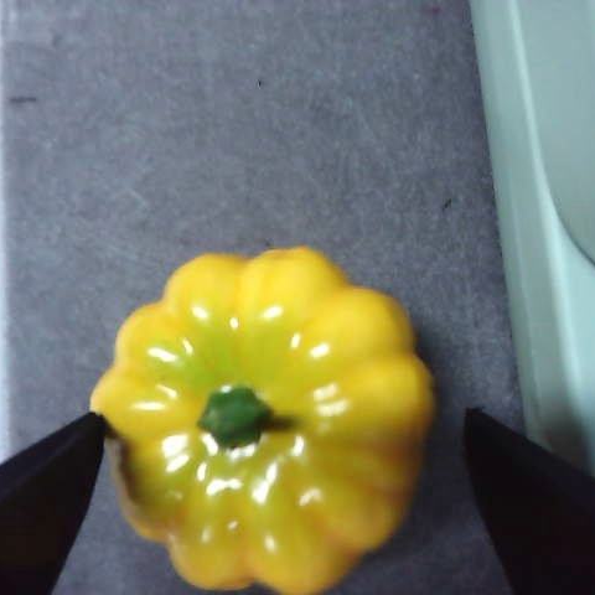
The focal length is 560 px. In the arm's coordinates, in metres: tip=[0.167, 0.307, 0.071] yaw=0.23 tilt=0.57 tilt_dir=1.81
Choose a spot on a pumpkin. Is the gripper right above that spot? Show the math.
Pumpkin: pixel (265, 415)
Spot straight below the gripper: (288, 429)
Offset right in the image ≈ -0.004 m
Offset up in the image ≈ 0.003 m
Image right, in the arm's axes = (cos(yaw), sin(yaw)) = (cos(0.23), sin(0.23)) = (0.974, 0.228)
Image up, in the arm's axes = (-sin(yaw), cos(yaw)) = (-0.228, 0.974)
Move = offset right · image right + offset up · image up = -0.004 · (0.974, 0.228) + 0.003 · (-0.228, 0.974) = (-0.005, 0.002) m
Target = tip + move = (0.167, 0.307) + (-0.005, 0.002) = (0.162, 0.309) m
Distance to move = √((-0.005)² + 0.002²) = 0.005 m
Lined up (within 0.02 m)? 0.005 < 0.02, so yes
